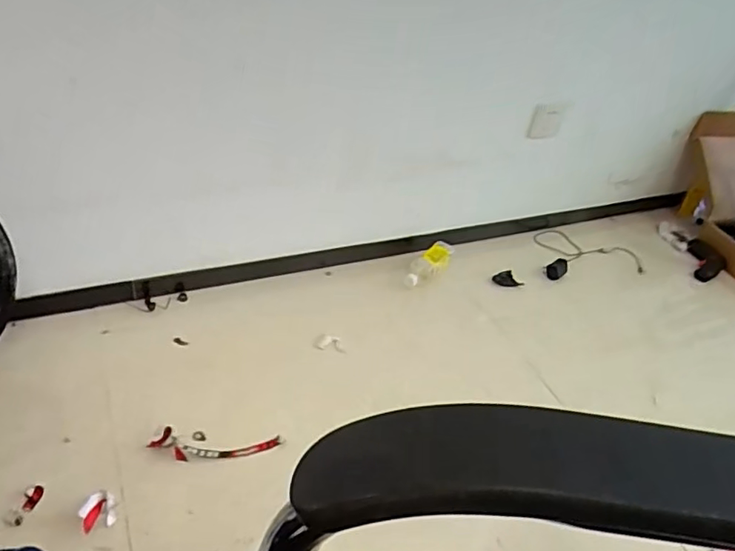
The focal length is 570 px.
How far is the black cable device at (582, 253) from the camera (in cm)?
154.9
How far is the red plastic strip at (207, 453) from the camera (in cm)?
92.8
